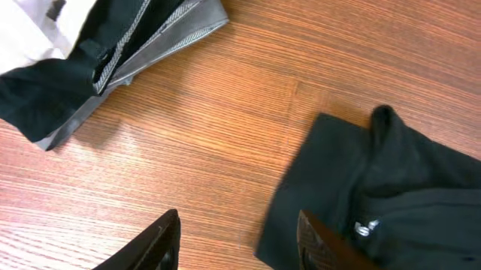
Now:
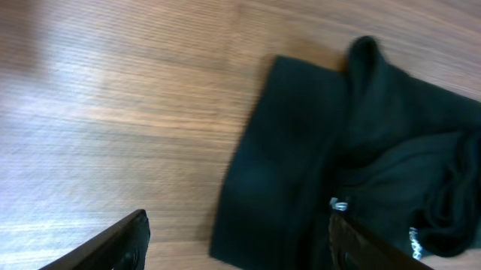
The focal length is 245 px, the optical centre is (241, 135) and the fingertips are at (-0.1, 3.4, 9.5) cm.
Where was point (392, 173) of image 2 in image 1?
[411, 214]
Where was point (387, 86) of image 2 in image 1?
[404, 141]
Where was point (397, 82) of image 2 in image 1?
[414, 140]
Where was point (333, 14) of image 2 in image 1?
[366, 91]
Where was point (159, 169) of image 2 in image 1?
[233, 184]
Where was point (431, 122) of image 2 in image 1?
[446, 177]
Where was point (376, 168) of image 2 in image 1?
[396, 205]
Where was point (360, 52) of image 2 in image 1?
[381, 114]
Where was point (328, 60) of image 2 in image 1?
[360, 121]
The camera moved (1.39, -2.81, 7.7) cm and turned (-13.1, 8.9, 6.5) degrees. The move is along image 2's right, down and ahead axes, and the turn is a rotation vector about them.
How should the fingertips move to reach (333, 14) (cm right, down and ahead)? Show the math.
In image 1: (366, 91)
Lens distortion: small
Corrected for the turn = (366, 91) rotated by (13.1, -8.9, -6.5) degrees = (320, 22)
Disparity in x = 320 - 333 = -13 px
Pixels from centre = 320 - 241 = 79 px
Depth = (focal length · move right - pixels from centre · move ahead) / disparity = (245 · 1.39 - 79 · 7.7) / (-13) = (340.55 - 608.3) / (-13) = -267.75 / (-13) = 20.6 cm
Right of the camera ≈ 7.8 cm
Down from the camera ≈ -10.4 cm
From the fingertips = (right, down, depth) - fingertips = (7.8, -10.4, 20.6) - (-0.1, 3.4, 9.5) = (7.9, -13.8, 11.1) cm
Between the fingers? no
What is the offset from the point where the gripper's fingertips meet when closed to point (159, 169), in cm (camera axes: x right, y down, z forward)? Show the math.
In image 1: (233, 184)
Lens distortion: small
Corrected for the turn = (233, 184) rotated by (13.1, -8.9, -6.5) degrees = (197, 130)
Disparity in y = 130 - 169 = -39 px
Pixels from centre = 130 - 135 = -5 px
Depth = (focal length · move down - pixels from centre · move ahead) / disparity = (245 · (-2.81) - (-5) · 7.7) / (-39) = (-688.45 - (-38.5)) / (-39) = -649.95 / (-39) = 16.7 cm
Right of the camera = (x - centre x) · depth / focal length = (159 - 241) · 16.7 / 245 = -5.6 cm
Down from the camera = (y - centre y) · depth / focal length = (169 - 135) · 16.7 / 245 = 2.3 cm
From the fingertips = (right, down, depth) - fingertips = (-5.6, 2.3, 16.7) - (-0.1, 3.4, 9.5) = (-5.5, -1.1, 7.2) cm
Between the fingers? no
